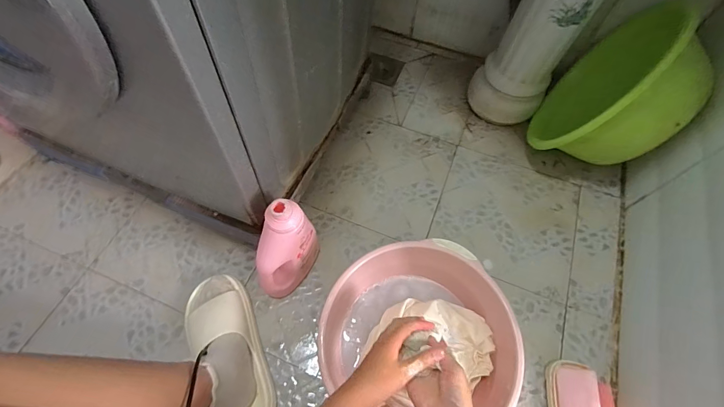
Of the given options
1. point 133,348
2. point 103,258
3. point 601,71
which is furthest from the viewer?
point 601,71

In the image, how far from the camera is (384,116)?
92.1 cm

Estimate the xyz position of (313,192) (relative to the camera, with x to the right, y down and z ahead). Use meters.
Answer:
(-0.111, -0.025, 0.791)

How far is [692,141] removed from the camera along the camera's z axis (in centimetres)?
67.1

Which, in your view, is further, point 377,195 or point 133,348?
point 377,195

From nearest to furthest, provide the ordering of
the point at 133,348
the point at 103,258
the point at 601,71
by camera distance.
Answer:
the point at 133,348, the point at 103,258, the point at 601,71

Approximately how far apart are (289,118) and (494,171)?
0.532 m

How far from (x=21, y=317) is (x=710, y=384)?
1122 millimetres

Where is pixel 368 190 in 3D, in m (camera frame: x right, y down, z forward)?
(0.015, -0.031, 0.808)

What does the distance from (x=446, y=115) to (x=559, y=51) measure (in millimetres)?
291

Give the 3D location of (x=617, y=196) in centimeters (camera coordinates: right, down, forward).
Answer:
(61.6, -1.8, 83.2)

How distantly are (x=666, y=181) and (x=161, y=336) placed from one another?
3.397ft

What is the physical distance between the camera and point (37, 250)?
69.9 centimetres

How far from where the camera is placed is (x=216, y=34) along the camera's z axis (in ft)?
1.051

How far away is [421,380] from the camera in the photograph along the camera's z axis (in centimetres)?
44.7

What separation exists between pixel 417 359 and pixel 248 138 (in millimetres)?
360

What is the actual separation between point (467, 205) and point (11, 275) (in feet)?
3.095

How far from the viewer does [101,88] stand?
13.64 inches

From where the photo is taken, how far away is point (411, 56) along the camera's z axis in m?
1.041

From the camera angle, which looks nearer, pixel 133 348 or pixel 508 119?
pixel 133 348

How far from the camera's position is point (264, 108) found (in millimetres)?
463

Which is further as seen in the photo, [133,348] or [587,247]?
[587,247]

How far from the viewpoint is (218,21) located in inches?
12.42
